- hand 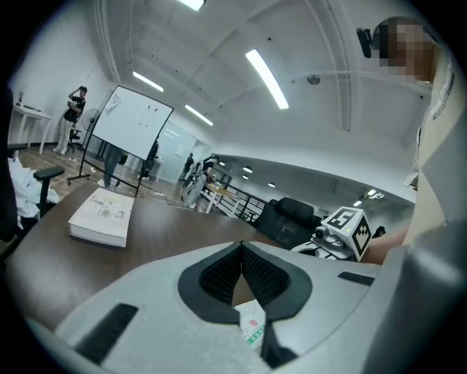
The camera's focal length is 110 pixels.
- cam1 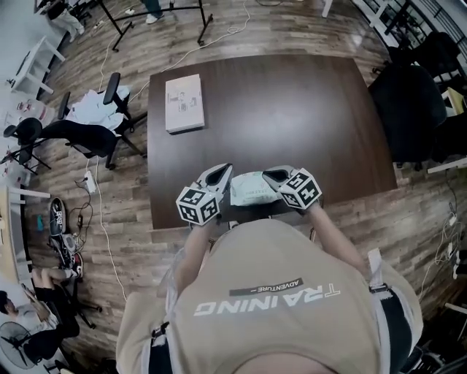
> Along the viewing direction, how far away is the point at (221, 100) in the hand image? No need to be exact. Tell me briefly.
Approximately 3.5 m.
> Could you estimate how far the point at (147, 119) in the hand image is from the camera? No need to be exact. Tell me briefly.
Estimated at 1.2 m.
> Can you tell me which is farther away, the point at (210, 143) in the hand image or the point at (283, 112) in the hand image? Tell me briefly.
Farther: the point at (210, 143) in the hand image
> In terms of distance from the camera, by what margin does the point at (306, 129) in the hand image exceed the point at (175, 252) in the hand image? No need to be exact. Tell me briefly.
2.3 m farther.
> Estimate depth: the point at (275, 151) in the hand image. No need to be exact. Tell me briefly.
3.1 m from the camera.
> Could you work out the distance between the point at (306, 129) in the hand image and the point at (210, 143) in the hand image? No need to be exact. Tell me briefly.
Roughly 4.2 m in a straight line.
